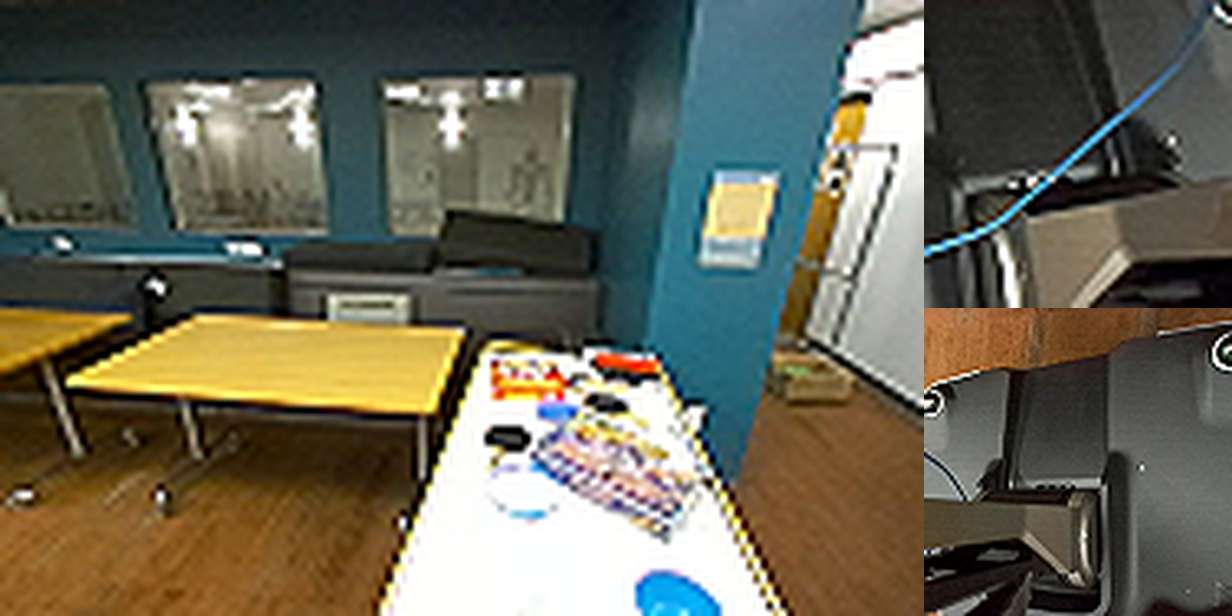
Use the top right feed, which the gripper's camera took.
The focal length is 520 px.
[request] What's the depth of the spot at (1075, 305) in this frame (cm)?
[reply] 31.6
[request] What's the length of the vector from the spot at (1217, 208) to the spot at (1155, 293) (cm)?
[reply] 8.0
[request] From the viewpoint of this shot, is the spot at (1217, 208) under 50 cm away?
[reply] Yes.
